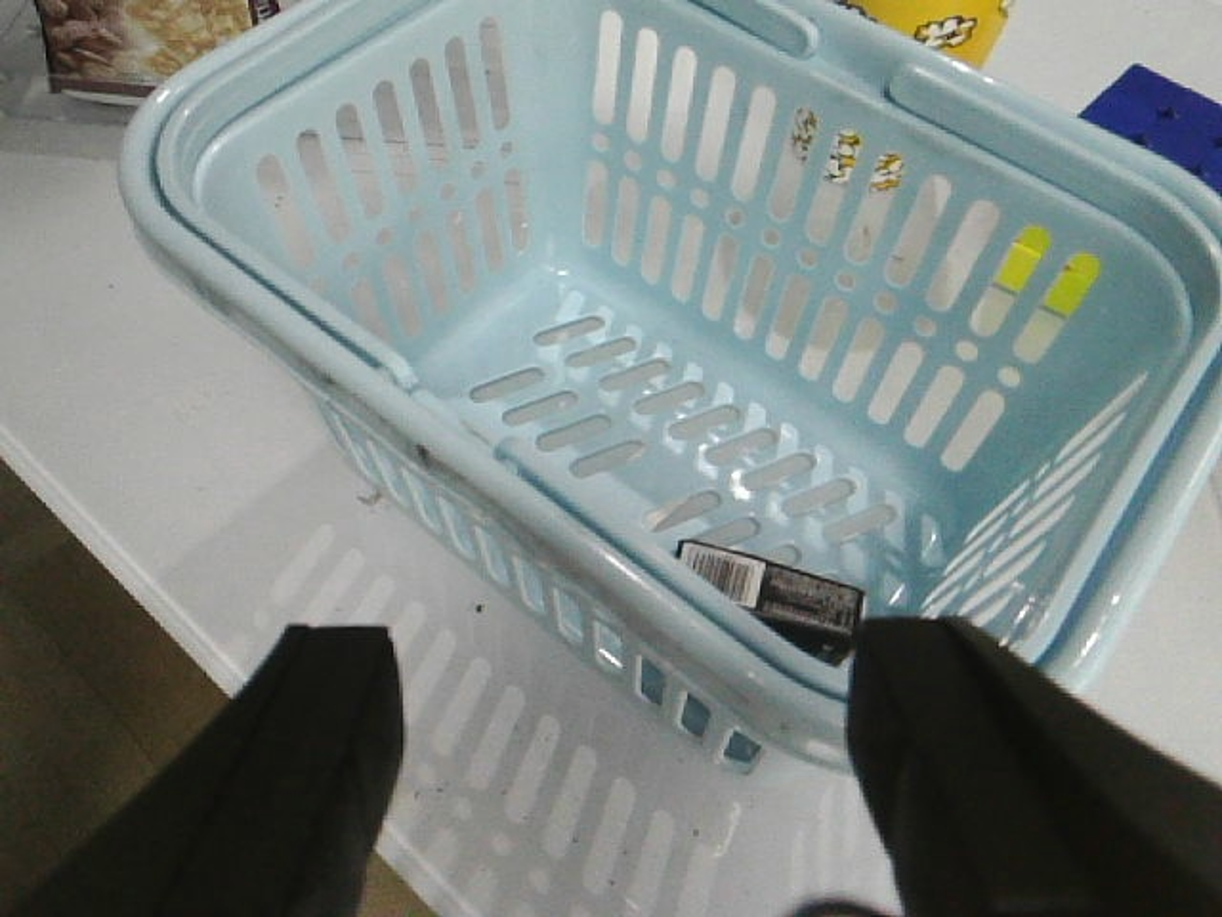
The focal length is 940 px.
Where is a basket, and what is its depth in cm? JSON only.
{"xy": [621, 277], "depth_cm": 49.1}
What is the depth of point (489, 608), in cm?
40.8
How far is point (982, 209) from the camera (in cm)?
34.2
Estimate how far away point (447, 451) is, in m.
0.234
